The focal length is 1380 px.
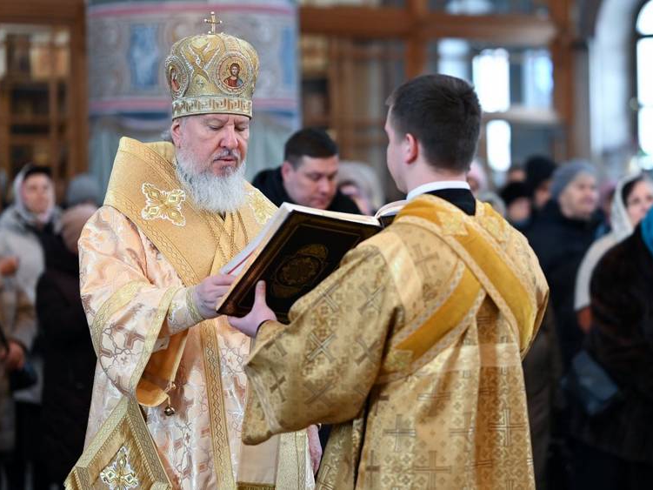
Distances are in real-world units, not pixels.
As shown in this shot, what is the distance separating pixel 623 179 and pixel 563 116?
7410mm

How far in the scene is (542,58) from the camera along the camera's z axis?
13.9m

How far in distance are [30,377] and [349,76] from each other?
21.2ft

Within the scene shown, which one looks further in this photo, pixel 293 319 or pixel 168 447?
pixel 168 447

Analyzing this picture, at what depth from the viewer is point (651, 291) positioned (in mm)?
5407

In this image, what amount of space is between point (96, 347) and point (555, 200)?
14.1ft

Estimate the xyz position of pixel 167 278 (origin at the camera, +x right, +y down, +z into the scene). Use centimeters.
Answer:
(-41, 9, 360)

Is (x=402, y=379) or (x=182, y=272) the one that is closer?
(x=402, y=379)

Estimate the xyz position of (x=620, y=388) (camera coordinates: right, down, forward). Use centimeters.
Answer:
(115, 56, 540)

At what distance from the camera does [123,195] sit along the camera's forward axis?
11.9ft

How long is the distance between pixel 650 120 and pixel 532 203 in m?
7.36

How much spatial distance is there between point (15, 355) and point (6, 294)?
412 mm

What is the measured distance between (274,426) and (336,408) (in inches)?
5.9

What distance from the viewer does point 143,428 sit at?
3.55 meters

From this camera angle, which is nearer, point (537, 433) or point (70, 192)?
point (537, 433)

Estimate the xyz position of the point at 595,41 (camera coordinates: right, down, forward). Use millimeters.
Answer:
(2778, -2104, 14224)

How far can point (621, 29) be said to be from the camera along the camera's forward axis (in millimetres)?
15020

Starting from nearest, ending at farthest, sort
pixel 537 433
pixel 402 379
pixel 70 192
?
pixel 402 379 < pixel 537 433 < pixel 70 192

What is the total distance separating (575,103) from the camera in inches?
554

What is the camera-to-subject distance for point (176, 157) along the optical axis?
3.74 meters

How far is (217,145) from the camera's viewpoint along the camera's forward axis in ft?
11.9

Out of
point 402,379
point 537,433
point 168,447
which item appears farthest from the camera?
point 537,433

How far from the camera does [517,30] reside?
13237mm
